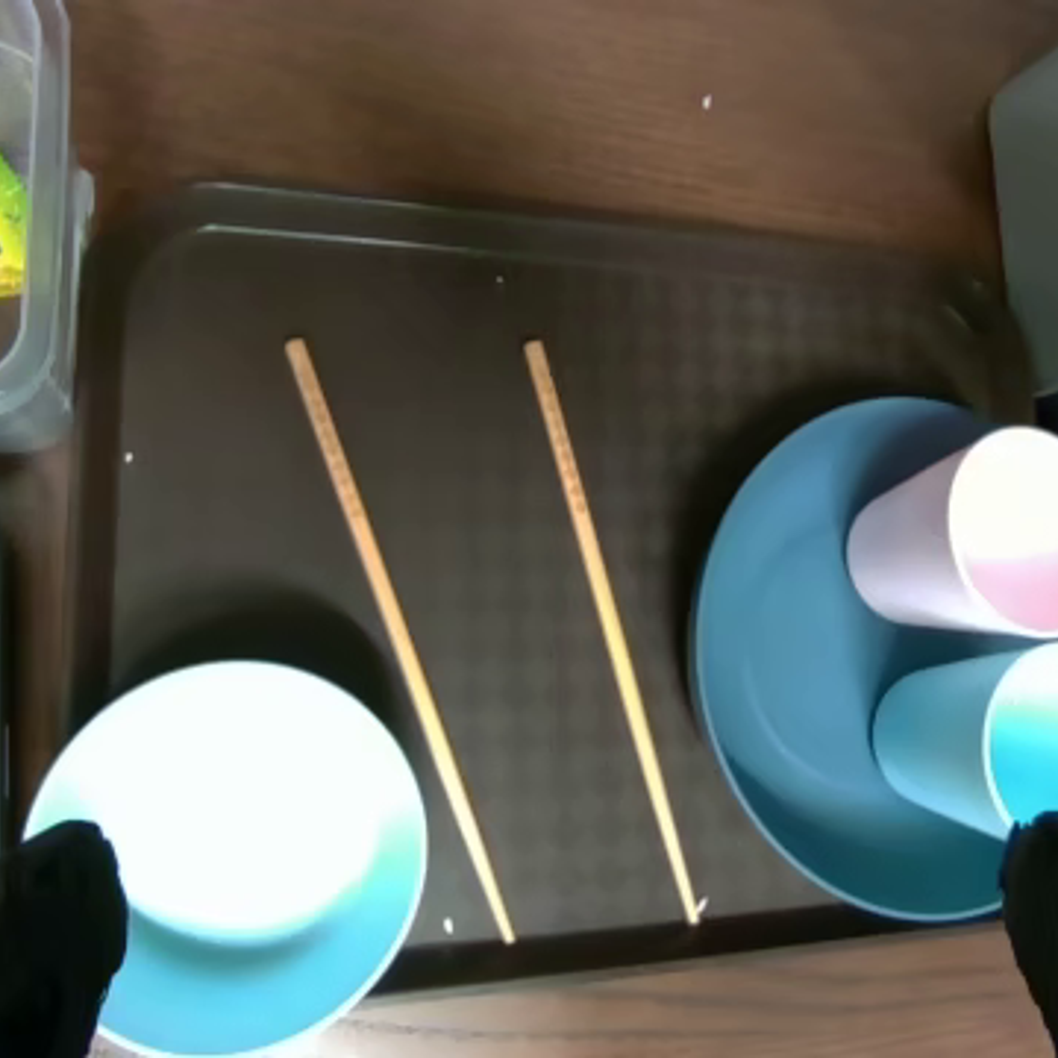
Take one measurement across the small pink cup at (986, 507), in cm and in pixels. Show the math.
Real size ≈ 7.2 cm
Edges: (975, 631), (994, 432)
Size in the image = sqrt((994 - 975)^2 + (631 - 432)^2) = 200 px
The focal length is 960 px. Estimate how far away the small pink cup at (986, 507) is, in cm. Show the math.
Depth = focal length * real size / size in the image = 960 * 7.2 / 200 = 34.6 cm
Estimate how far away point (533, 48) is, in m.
0.416
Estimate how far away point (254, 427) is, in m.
0.356
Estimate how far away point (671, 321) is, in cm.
41.1
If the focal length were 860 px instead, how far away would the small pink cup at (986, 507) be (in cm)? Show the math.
Depth = focal length * real size / size in the image = 860 * 7.2 / 200 = 31.0 cm
